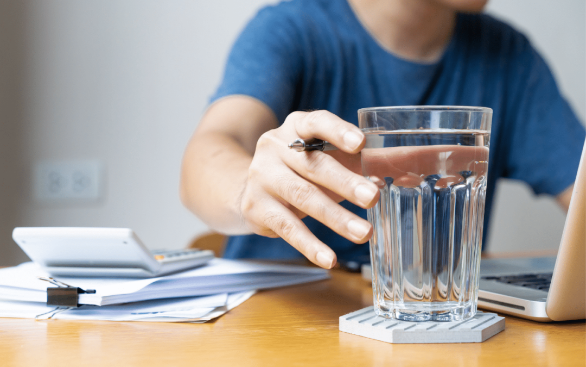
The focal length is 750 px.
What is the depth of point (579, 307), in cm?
52.0
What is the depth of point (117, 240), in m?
0.568
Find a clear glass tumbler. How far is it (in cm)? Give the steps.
Location: (426, 207)
Edges: (425, 321), (428, 105)
Span in pixels = sqrt((428 - 425)^2 + (321 - 105)^2) = 216 px
Real span: about 14.5 cm
Depth = focal length * real span / span in pixels = 750 * 14.5 / 216 = 50.3 cm
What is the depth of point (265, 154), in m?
0.562
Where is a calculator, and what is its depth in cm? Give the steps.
Location: (102, 253)
Edges: (12, 237), (209, 260)
Span in pixels = sqrt((209 - 12)^2 + (260 - 237)^2) = 198 px
Real span: about 16.0 cm
Depth = focal length * real span / span in pixels = 750 * 16.0 / 198 = 60.6 cm
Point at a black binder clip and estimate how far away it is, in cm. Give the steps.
Location: (63, 293)
Edges: (38, 278), (95, 292)
Span in pixels = sqrt((95 - 38)^2 + (292 - 278)^2) = 59 px
Real span: about 4.4 cm
Depth = focal length * real span / span in pixels = 750 * 4.4 / 59 = 55.9 cm
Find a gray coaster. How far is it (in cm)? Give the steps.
Location: (422, 329)
Edges: (339, 325), (503, 329)
Span in pixels = sqrt((503 - 339)^2 + (329 - 325)^2) = 164 px
Real span: about 10.8 cm
Depth = focal length * real span / span in pixels = 750 * 10.8 / 164 = 49.4 cm
